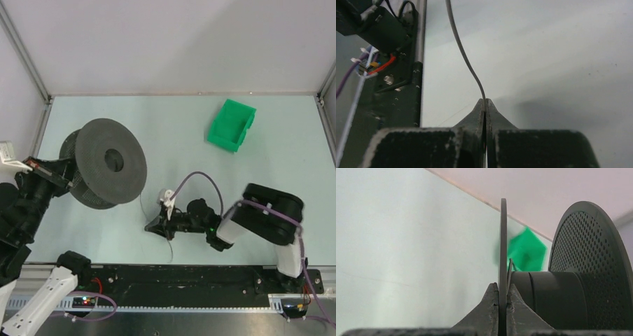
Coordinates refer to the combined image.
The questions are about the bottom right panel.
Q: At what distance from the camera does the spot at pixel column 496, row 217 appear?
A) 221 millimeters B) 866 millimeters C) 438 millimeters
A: B
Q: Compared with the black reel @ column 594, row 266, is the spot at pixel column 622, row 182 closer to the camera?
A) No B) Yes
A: A
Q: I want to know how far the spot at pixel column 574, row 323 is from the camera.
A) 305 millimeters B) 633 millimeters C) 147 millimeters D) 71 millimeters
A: C
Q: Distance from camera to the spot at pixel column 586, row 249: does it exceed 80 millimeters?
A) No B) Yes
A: B
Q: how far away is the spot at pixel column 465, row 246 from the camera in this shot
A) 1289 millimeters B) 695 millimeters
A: B
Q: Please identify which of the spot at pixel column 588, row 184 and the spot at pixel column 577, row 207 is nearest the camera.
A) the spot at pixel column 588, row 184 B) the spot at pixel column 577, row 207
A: B
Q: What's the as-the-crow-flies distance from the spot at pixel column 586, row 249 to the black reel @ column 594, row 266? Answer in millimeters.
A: 17 millimeters
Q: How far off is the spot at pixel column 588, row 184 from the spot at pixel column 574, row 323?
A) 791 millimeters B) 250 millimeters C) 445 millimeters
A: A
